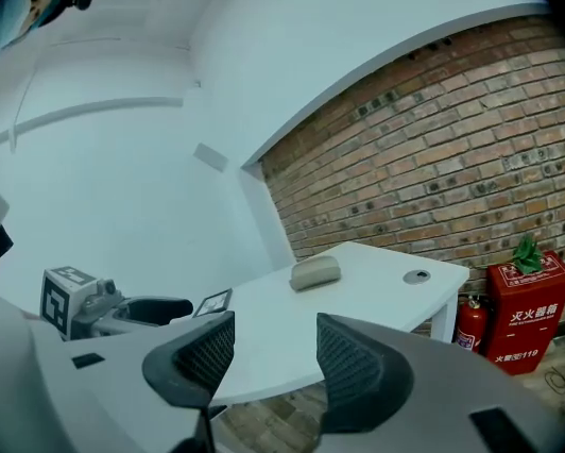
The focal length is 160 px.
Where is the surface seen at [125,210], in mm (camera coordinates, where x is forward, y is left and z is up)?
(630, 829, 97)

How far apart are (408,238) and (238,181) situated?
0.990 meters

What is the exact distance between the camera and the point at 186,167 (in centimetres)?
90.4

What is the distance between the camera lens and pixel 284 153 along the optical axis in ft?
3.120

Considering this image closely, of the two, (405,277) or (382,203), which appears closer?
(405,277)

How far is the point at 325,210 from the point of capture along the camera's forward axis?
2.891 ft

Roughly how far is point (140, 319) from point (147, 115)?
4.291ft

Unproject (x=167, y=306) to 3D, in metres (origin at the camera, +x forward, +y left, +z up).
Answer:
(0.193, 0.175, -0.123)

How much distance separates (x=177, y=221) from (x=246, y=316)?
2.235 ft

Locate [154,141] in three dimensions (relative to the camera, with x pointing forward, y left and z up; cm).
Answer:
(78.4, 80.9, 55.6)

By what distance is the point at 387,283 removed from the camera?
35.9cm

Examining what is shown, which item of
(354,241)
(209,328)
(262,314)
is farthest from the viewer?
(354,241)

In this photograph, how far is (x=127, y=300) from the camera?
0.160m

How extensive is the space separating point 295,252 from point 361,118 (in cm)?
87.9

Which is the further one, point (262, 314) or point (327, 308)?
point (262, 314)

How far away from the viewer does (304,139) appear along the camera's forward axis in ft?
2.748

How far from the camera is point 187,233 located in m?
0.834

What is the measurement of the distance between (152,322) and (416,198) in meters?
0.896

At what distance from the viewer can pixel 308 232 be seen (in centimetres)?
100.0

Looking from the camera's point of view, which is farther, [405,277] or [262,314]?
[262,314]

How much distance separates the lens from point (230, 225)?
1.023m

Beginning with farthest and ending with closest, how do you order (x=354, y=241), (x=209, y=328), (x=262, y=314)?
1. (x=354, y=241)
2. (x=262, y=314)
3. (x=209, y=328)

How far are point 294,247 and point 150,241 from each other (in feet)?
2.942
